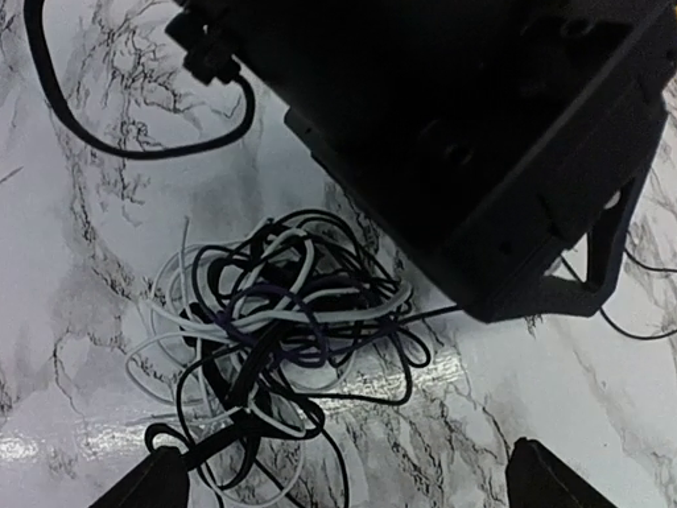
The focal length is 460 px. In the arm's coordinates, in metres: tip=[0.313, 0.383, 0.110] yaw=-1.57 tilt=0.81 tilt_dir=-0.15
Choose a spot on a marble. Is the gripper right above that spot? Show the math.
Marble: at (56, 232)
Going straight down, the gripper lands at: (314, 440)
Offset right in the image: about -0.130 m
Offset up in the image: about 0.090 m
Image right, in the arm's axes = (cos(yaw), sin(yaw)) = (cos(-1.57), sin(-1.57)) = (0.001, -1.000)
Image up, in the arm's axes = (-sin(yaw), cos(yaw)) = (1.000, 0.001)
Move = offset right * image right + offset up * image up = -0.130 * (0.001, -1.000) + 0.090 * (1.000, 0.001) = (0.090, 0.130) m
Goal = tip + move = (0.313, 0.383) + (0.090, 0.130) = (0.403, 0.513) m
Distance to move = sqrt(0.090^2 + 0.130^2) = 0.158 m
Lined up (within 0.02 m)? 0.158 >= 0.02, so no
